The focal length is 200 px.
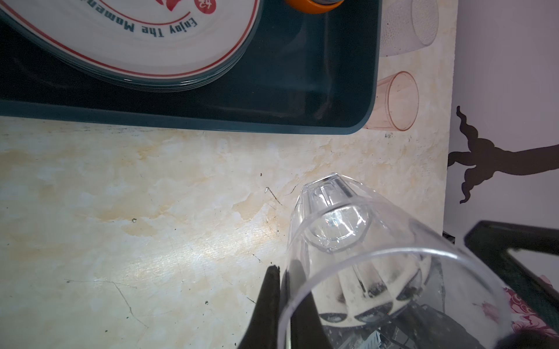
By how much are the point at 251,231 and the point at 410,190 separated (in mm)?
381

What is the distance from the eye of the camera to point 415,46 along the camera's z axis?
10.85 inches

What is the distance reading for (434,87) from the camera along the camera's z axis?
1.467ft

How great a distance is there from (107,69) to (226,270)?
222 mm

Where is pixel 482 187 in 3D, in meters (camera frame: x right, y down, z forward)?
(0.537, 0.054, 0.519)

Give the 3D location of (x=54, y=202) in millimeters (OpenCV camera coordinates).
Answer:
(-191, 29, 163)

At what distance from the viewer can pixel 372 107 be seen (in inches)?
9.43

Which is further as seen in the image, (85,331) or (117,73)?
(85,331)

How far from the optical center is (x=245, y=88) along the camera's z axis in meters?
0.230

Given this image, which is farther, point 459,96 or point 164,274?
point 459,96

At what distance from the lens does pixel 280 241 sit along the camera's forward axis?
10.98 inches

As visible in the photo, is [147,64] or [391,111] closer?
[147,64]

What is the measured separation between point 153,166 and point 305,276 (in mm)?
186

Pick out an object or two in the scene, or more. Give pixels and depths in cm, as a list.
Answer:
- pinkish cup (396, 102): 25.3 cm
- frosted cup (408, 27): 25.8 cm

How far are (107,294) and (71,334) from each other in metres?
0.038

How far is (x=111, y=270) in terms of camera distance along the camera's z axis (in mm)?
186

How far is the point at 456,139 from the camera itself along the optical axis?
0.552 metres

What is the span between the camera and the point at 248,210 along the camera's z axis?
25.0cm
